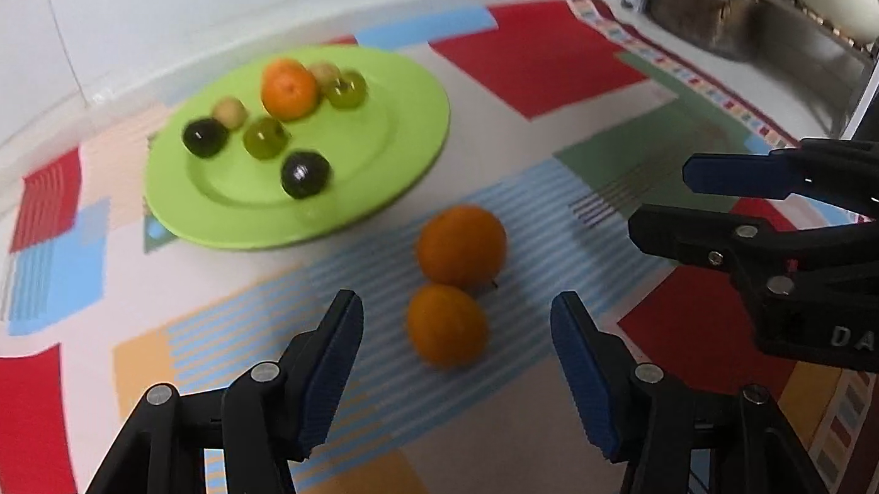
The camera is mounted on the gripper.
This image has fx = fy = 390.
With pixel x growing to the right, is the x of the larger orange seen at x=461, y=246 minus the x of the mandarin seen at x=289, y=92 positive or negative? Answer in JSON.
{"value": "positive"}
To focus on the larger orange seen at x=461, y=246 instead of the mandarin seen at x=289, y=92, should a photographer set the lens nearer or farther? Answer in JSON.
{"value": "nearer"}
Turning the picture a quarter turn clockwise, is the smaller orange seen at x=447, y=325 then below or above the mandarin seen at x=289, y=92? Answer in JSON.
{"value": "below"}
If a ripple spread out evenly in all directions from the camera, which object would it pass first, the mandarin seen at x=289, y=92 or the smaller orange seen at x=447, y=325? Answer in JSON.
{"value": "the smaller orange"}
